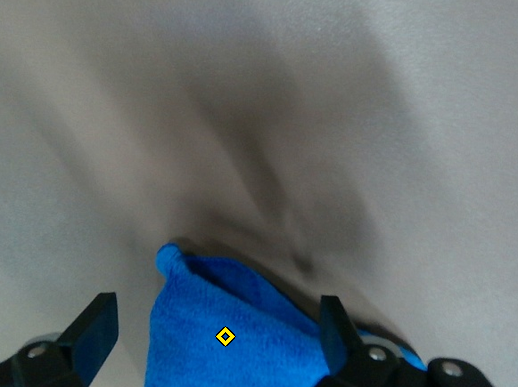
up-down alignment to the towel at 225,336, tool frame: down by 14mm
